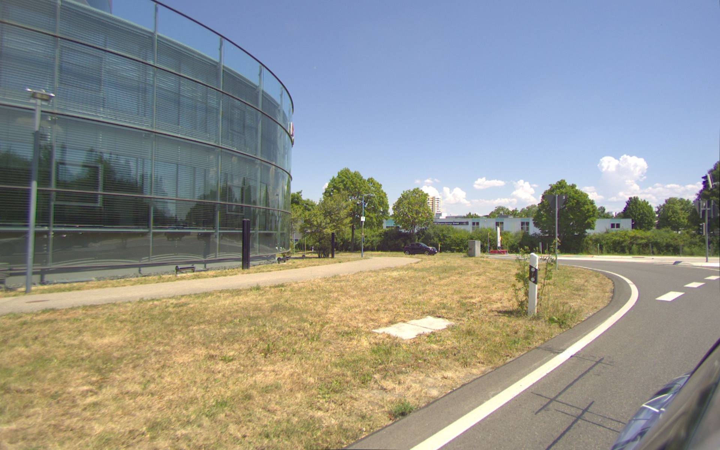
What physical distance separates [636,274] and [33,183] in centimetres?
1837

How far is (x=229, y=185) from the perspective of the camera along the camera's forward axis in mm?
16103

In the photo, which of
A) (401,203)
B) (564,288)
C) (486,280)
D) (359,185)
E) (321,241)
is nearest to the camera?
(564,288)

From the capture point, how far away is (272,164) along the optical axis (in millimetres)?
19236

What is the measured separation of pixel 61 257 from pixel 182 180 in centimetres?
455

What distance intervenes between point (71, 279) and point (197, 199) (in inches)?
178

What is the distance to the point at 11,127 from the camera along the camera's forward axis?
35.4 feet

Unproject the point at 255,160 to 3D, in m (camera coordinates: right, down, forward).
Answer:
(-4.64, -2.69, 17.36)

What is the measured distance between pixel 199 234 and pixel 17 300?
303 inches

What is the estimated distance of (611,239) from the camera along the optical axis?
5630 centimetres

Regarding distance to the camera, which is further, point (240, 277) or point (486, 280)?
point (240, 277)

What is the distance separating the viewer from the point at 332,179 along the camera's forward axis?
209 ft

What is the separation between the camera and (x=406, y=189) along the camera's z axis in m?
73.4

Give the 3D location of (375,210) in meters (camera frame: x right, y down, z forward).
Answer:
(3.34, -1.64, 62.57)

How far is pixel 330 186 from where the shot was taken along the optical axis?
2467 inches

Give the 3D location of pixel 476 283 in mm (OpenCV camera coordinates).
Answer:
(3158, 1578, 9696)

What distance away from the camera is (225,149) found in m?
15.6

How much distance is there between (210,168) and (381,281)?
29.1ft

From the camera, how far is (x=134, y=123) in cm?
1239

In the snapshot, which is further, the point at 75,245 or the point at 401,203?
the point at 401,203

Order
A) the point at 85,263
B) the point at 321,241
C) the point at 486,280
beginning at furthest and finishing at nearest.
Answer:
1. the point at 321,241
2. the point at 85,263
3. the point at 486,280

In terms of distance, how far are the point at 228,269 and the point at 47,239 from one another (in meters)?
5.29

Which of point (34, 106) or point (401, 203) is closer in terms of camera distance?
point (34, 106)
